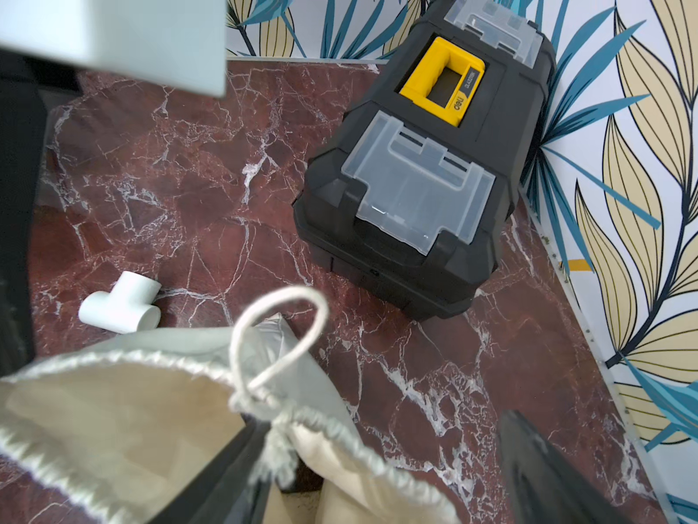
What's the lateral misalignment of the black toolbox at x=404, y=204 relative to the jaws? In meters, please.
It's 0.013 meters to the right.

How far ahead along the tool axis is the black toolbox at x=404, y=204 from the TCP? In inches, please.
Still 7.3 inches.

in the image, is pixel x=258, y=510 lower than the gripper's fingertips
Yes.

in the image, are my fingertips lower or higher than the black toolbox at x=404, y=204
The fingertips are lower in the image.

